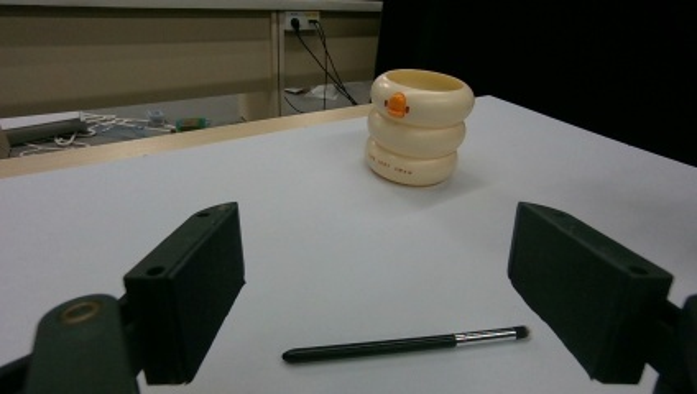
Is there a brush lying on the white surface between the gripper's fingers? Yes, there is.
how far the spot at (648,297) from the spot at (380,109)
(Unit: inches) 11.8 in
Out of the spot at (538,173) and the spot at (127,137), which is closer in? the spot at (538,173)
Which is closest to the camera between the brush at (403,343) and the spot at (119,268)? the brush at (403,343)
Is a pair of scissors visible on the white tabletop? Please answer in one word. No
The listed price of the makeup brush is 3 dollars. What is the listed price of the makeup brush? 3 dollars
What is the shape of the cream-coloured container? It is a rounded cylinder formed of three stacked rings.
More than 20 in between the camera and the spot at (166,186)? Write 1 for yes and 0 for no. 0
